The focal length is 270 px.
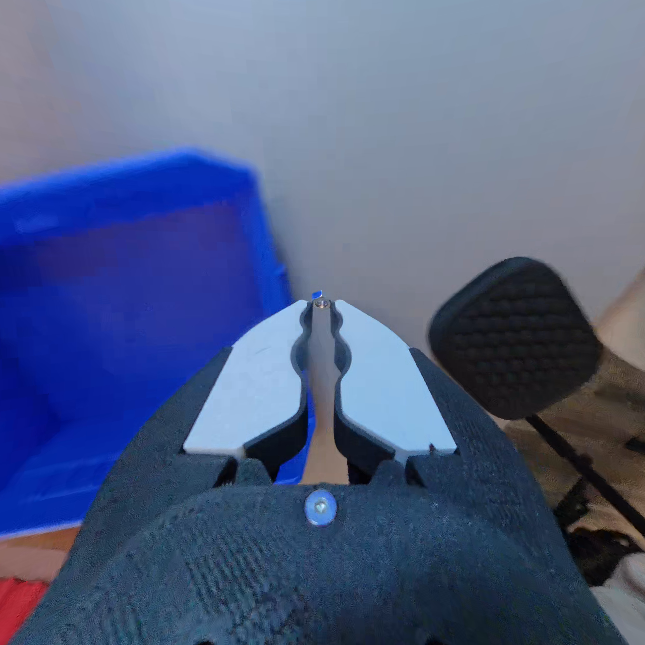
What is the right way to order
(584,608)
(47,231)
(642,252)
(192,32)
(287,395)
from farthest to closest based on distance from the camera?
(642,252), (47,231), (192,32), (287,395), (584,608)

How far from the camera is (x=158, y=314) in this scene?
0.804 feet

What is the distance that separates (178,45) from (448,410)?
25.2 cm

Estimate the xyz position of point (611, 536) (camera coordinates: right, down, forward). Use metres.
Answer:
(1.332, 0.988, 1.248)

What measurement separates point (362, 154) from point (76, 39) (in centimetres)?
19.0

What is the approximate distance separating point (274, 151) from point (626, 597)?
0.50 metres

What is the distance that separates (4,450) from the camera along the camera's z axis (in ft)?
0.82

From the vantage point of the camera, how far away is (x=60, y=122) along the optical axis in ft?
0.60

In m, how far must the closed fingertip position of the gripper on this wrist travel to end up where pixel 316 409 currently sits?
0.19

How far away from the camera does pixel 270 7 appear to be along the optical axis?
0.16m

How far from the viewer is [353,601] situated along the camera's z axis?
4.0 centimetres

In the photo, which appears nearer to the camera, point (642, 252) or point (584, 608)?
point (584, 608)

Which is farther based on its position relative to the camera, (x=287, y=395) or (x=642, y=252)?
(x=642, y=252)

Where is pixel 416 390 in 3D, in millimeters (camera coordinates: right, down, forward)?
(28, 20, 79)

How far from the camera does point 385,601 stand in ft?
0.13

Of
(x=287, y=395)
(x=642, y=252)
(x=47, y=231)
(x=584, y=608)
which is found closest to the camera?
(x=584, y=608)

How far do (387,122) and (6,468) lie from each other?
0.44 meters

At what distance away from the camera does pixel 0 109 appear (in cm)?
17.8

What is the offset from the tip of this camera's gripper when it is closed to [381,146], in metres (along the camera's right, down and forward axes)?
(0.044, -0.121, 0.054)

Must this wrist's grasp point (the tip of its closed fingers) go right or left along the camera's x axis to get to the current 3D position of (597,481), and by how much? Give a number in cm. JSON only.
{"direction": "right", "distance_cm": 55.4}

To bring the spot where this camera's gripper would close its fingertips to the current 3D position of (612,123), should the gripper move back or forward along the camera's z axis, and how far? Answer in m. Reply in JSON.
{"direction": "forward", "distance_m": 0.054}

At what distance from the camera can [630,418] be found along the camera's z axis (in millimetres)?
1462

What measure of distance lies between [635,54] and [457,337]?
22.3 centimetres

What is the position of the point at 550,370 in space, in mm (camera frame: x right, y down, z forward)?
(230, 49, 273)

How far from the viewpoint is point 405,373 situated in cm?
8.5

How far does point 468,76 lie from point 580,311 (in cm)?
21.7

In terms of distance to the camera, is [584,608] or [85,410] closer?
[584,608]
